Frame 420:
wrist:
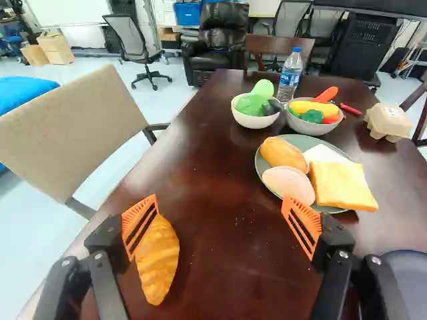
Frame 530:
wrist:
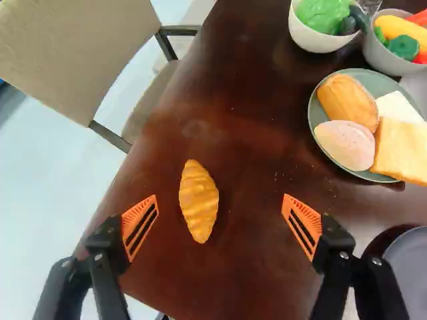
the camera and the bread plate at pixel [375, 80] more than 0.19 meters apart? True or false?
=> True
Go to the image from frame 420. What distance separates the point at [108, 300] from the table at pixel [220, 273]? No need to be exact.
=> 0.22 meters
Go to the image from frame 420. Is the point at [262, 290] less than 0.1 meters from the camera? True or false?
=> False
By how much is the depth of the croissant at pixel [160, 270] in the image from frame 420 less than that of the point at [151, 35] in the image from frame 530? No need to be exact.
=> 0.38 meters
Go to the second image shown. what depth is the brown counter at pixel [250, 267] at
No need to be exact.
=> 0.27 meters
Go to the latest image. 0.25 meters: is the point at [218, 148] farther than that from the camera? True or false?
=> True
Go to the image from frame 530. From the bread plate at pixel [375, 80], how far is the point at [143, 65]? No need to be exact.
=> 1.48 meters
